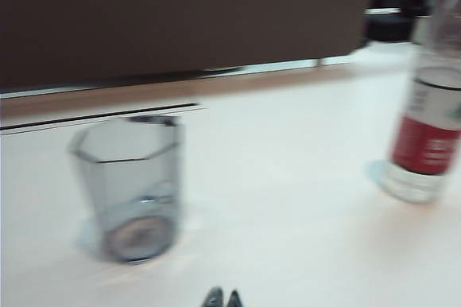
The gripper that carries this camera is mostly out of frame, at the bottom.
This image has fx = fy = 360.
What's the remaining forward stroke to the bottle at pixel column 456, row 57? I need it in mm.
252mm

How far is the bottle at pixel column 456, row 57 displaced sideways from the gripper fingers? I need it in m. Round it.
0.17m right

